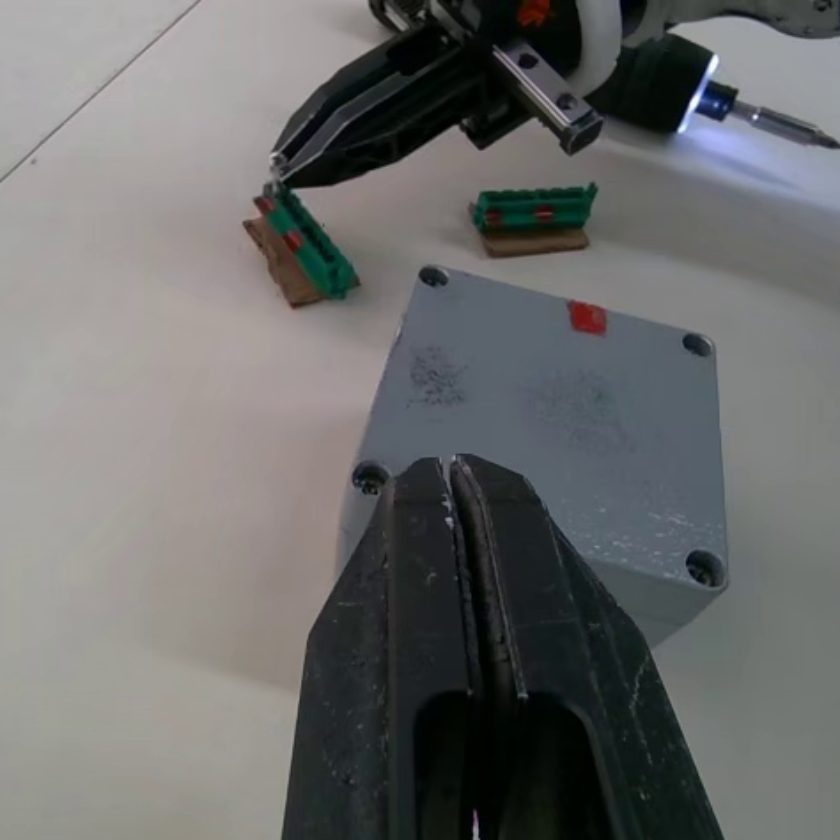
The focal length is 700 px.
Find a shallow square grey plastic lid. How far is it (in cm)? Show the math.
Pixel: (601, 415)
Edge pixels: (379, 385), (724, 504)
Apparent span = √((724 - 379)² + (504 - 385)²) = 365 px
Physical span ≈ 7.2 cm
Distance = focal length × physical span / apparent span = 700 × 7.2 / 365 = 13.8 cm
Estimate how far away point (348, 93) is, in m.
0.197
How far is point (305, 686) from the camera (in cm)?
6.1
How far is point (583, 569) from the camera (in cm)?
6.8
